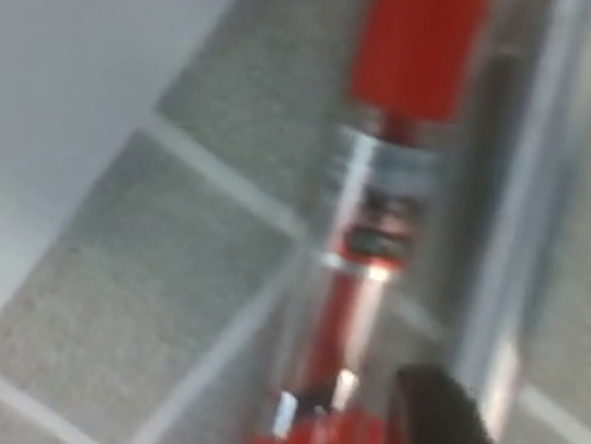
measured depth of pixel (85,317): 13.5 centimetres
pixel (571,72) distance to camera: 13.0 centimetres
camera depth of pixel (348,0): 12.5 centimetres
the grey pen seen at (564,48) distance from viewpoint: 12.9 centimetres
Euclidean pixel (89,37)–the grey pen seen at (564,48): 5.3 centimetres
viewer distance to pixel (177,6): 12.3 centimetres
